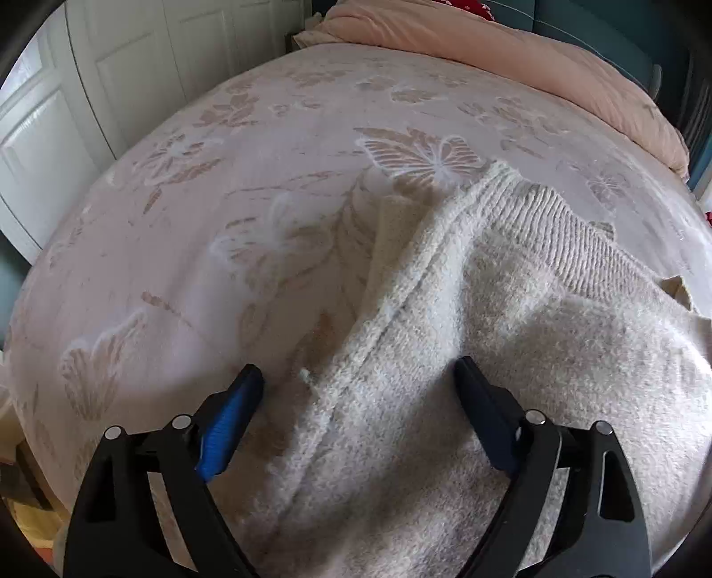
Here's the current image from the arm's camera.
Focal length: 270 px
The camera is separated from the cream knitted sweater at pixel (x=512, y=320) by 114 mm.
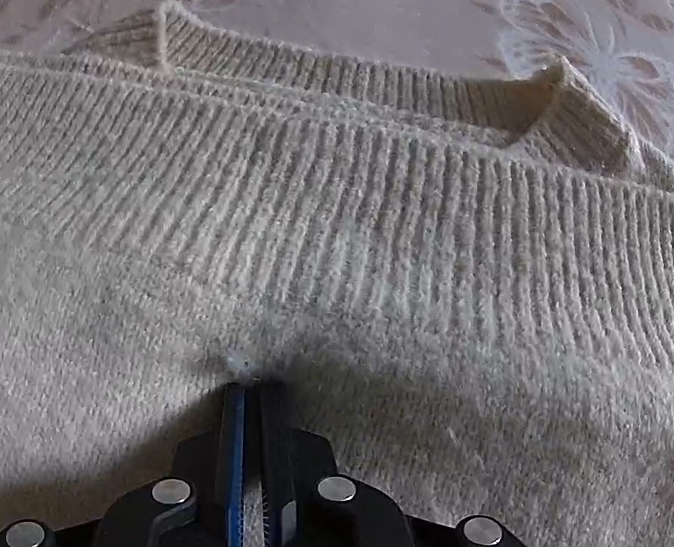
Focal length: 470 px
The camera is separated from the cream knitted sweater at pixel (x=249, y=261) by 119 mm.
